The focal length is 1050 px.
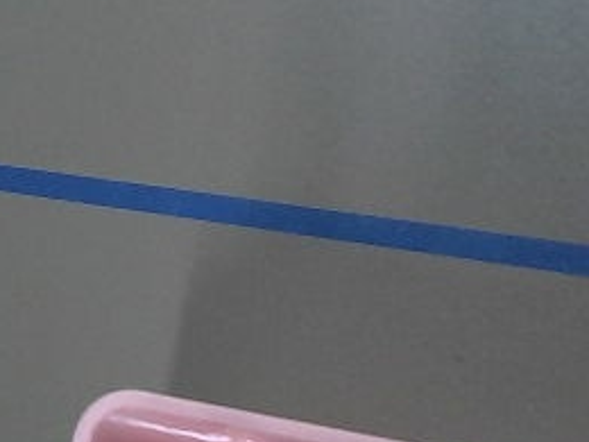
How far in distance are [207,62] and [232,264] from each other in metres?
0.077

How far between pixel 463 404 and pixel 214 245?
103 mm

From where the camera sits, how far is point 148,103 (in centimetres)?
39.2

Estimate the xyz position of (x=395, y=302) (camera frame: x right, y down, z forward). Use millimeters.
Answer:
(34, 28, 359)

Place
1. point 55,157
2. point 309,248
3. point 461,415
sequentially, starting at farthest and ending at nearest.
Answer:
point 55,157 > point 309,248 > point 461,415

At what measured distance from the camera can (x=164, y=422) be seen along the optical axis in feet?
0.938

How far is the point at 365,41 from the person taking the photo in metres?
0.380

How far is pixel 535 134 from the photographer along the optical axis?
361mm

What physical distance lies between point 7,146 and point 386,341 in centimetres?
16.4

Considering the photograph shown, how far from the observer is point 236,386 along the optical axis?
364 mm

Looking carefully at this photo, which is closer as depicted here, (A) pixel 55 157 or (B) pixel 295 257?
(B) pixel 295 257

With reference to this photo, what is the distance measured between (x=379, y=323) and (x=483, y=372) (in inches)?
1.51

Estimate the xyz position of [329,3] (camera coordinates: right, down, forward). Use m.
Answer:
(0.012, -0.078, 0.386)

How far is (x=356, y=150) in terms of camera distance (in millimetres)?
372

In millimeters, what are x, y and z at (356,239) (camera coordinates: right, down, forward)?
(21, 6, 366)

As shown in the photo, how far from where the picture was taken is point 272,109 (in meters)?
0.382

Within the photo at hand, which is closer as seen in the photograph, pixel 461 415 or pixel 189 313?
pixel 461 415

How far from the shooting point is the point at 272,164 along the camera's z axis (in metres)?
0.378

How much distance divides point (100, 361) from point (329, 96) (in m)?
0.126

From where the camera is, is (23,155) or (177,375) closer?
(177,375)

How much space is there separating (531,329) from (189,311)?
11.8cm

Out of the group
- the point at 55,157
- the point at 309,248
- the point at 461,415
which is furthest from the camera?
the point at 55,157

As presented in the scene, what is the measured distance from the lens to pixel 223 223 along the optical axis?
14.86 inches
